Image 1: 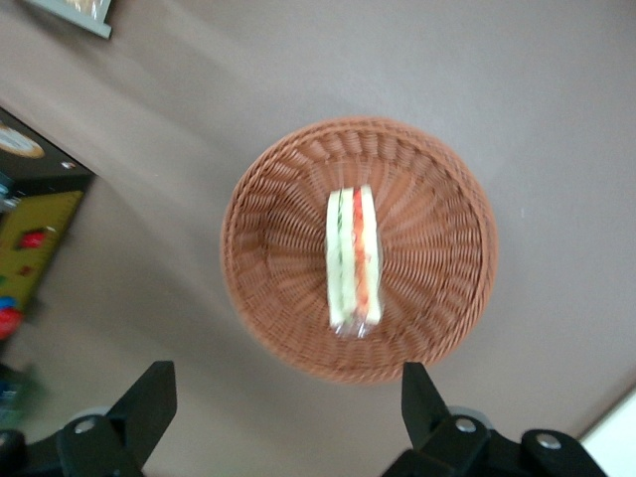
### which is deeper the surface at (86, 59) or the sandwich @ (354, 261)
The surface at (86, 59)

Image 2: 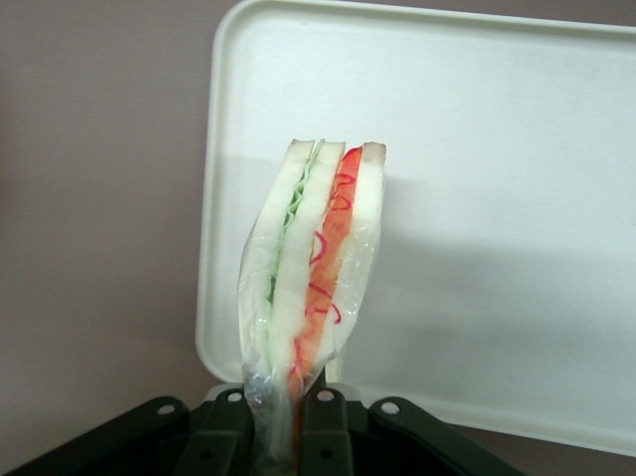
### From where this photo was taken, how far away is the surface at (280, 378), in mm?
Approximately 119 mm

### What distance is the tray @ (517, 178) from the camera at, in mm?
Approximately 247 mm

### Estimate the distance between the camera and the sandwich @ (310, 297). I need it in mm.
Approximately 134 mm

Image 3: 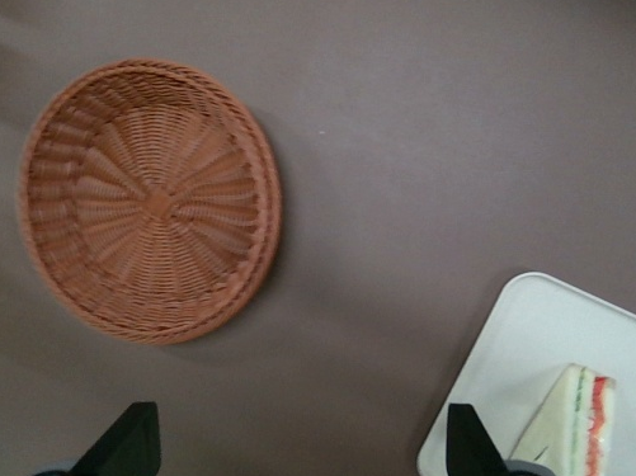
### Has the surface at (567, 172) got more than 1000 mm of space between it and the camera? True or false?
False

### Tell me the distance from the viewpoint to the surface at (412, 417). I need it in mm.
Approximately 537 mm

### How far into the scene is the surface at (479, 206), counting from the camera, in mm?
Approximately 507 mm

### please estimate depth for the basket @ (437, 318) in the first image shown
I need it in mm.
Approximately 440 mm

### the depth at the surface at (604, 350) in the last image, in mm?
Approximately 492 mm

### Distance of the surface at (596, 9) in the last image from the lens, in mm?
Approximately 472 mm

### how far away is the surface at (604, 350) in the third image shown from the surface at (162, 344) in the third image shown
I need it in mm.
Approximately 464 mm

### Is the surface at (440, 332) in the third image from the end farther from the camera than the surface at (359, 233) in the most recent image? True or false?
False

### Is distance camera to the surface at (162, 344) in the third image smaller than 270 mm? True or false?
False

